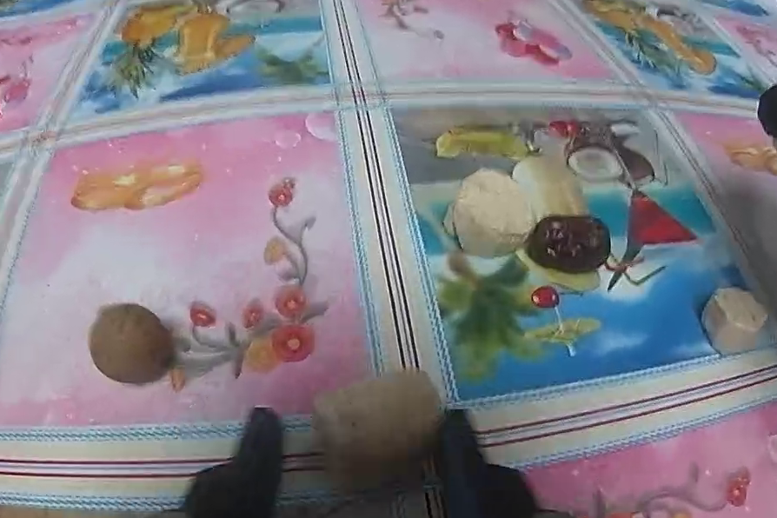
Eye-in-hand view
<question>How wide does the beige cylindrical chunk at pixel column 373, row 431 measure? Report lengths in metres. Digits only.</question>
<answer>0.028</answer>
<question>What distance is the small brown round fruit at pixel column 131, row 345 from the camera at? Report lengths in metres. Digits only.</question>
<answer>0.131</answer>
<question>The beige cylindrical chunk at pixel column 373, row 431 is how far from the camera? Report lengths in metres. Digits only.</question>
<answer>0.112</answer>
